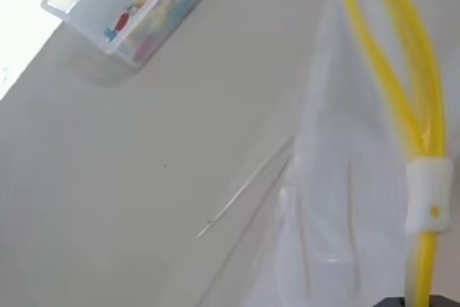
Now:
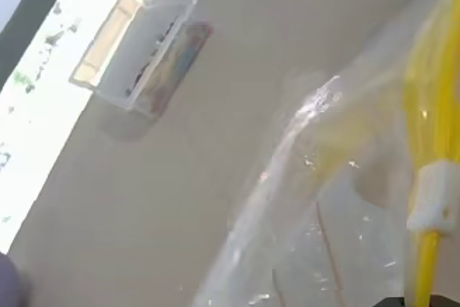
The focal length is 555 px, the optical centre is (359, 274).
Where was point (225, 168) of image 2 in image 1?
[225, 143]
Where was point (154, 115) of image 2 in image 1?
[138, 64]
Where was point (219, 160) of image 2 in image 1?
[219, 132]
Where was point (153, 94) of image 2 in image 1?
[140, 40]
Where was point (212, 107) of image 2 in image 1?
[211, 69]
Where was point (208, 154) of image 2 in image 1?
[204, 123]
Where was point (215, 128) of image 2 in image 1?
[214, 94]
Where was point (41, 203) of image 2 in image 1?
out of view
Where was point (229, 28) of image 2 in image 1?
out of view
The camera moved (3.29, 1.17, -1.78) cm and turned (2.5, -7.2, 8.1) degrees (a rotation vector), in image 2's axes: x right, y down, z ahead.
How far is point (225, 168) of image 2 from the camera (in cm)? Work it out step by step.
Same point in image 1: (225, 143)
Lens distortion: small
With the camera's turn undone = (225, 143) rotated by (-2.5, 7.2, -8.1) degrees = (283, 186)
Shift in x = 283 − 225 = 58 px
Pixels from centre = 283 − 359 = -76 px
Depth = (focal length × move right − pixels from centre × move ahead) / shift = (555 × 3.29 − (-76) × (-1.78)) / 58 = (1825.95 − 135.28) / 58 = 1690.67 / 58 = 29.1 cm
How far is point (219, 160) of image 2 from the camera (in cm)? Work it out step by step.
Same point in image 1: (219, 132)
Lens distortion: small
With the camera's turn undone = (219, 132) rotated by (-2.5, 7.2, -8.1) degrees = (276, 176)
Shift in x = 276 − 219 = 57 px
Pixels from centre = 276 − 359 = -83 px
Depth = (focal length × move right − pixels from centre × move ahead) / shift = (555 × 3.29 − (-83) × (-1.78)) / 57 = (1825.95 − 147.74) / 57 = 1678.21 / 57 = 29.4 cm
